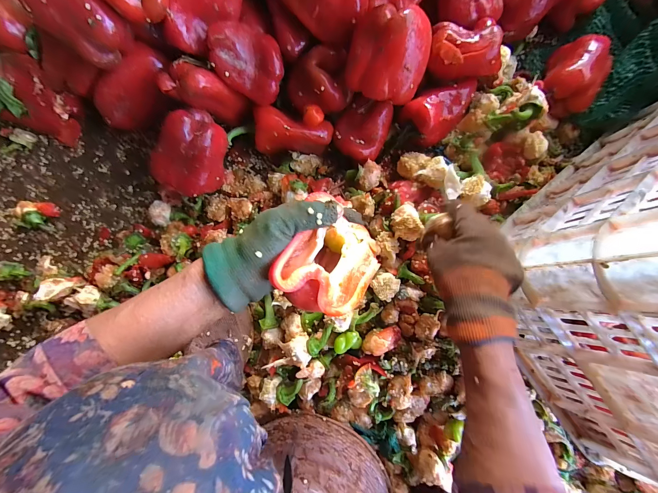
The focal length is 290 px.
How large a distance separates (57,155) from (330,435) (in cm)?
54.8

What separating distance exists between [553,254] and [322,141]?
308mm

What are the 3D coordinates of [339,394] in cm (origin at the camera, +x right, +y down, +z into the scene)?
(1.4, 20.6, 41.2)

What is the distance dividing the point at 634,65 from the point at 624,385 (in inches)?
15.71

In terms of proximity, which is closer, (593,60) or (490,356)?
(490,356)

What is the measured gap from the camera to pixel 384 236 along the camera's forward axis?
405mm

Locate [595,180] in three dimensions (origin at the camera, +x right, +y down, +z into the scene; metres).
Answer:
(0.303, -0.076, 0.335)

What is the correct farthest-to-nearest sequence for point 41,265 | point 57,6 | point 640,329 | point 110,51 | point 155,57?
point 41,265, point 155,57, point 110,51, point 57,6, point 640,329

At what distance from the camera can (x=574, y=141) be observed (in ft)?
1.517

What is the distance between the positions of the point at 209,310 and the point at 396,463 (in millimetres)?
346

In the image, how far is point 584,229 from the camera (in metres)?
0.265

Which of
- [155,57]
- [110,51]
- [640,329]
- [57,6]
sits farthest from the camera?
[155,57]

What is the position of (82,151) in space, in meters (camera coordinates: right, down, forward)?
(-0.361, -0.139, 0.431)

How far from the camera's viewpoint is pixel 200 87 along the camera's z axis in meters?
0.353

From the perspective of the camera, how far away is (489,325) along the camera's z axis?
0.258 metres

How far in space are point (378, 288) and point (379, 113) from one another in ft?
0.798

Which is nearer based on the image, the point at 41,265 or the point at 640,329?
the point at 640,329

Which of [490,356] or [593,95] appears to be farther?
[593,95]

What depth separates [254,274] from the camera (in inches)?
9.74

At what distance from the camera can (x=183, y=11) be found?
322 millimetres

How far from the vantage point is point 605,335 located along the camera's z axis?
0.852 feet

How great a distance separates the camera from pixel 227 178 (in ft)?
1.507

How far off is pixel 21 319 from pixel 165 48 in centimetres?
43.3
